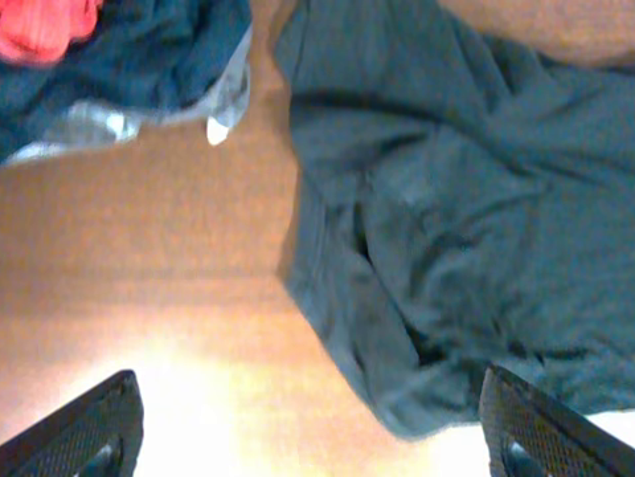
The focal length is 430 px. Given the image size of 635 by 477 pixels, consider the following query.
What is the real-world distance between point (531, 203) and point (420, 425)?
0.701 feet

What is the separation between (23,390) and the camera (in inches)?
15.91

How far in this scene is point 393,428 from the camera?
1.225 ft

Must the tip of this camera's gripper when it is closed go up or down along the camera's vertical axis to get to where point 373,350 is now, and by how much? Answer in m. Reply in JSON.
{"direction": "down", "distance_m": 0.064}

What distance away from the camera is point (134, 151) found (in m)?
0.376

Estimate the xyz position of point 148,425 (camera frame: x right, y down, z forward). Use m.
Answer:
(-0.160, 0.178, 0.404)

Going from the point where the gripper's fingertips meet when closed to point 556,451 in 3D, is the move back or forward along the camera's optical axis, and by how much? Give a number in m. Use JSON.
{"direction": "back", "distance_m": 0.028}

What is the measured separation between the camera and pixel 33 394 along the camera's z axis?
404 mm

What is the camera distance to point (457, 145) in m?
0.358

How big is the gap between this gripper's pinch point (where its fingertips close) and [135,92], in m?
0.283

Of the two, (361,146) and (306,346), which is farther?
(306,346)

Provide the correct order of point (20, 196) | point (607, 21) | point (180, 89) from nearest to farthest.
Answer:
point (180, 89) → point (607, 21) → point (20, 196)

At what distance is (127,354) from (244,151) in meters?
0.216

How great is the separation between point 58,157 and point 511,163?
39.5 cm

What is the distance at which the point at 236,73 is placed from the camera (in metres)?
0.352

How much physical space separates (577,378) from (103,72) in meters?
0.462

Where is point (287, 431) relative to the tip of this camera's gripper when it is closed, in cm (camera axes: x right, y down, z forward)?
(-2.6, 14.6, 30.5)

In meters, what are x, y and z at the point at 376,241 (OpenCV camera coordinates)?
(0.051, 0.003, 0.376)

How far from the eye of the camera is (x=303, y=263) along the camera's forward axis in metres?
0.382

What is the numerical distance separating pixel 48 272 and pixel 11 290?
0.135 feet

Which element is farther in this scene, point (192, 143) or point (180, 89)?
point (192, 143)

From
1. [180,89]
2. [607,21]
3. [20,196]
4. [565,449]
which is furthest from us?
[20,196]

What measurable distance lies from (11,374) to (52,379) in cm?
4.0

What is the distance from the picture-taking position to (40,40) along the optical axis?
10.92 inches

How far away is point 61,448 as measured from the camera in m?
0.066

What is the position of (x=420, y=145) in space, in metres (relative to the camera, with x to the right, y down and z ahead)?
(0.084, -0.076, 0.351)
